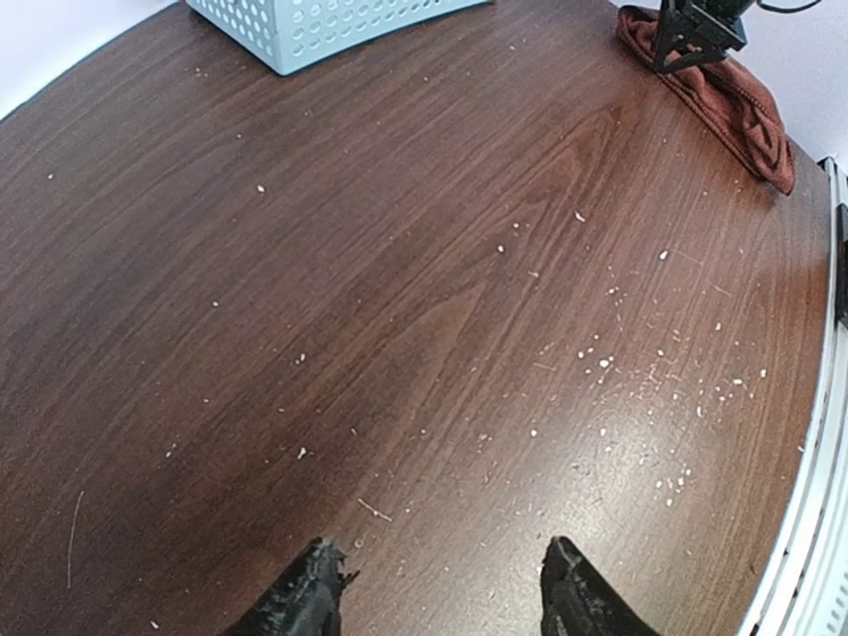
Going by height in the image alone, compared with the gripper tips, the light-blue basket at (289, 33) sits higher.
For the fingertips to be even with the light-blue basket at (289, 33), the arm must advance 0.251 m.
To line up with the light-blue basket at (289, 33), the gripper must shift left.
